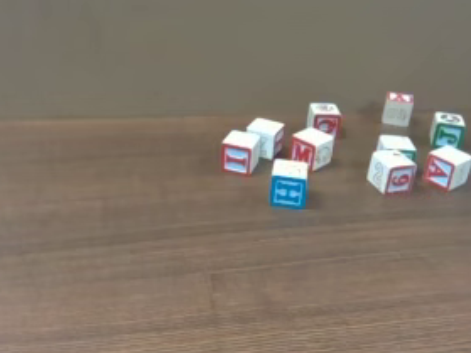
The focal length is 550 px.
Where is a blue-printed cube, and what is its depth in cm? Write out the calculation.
Position in the image: (289, 188)
Opposite edges: (288, 159), (288, 208)
Apparent size = 208 − 159 = 49 px
Actual size ≈ 4.2 cm
Depth = focal length × actual size / apparent size = 550 × 4.2 / 49 = 47.1 cm
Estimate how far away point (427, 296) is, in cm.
38.2
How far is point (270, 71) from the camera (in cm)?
62.5
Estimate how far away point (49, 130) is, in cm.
57.4
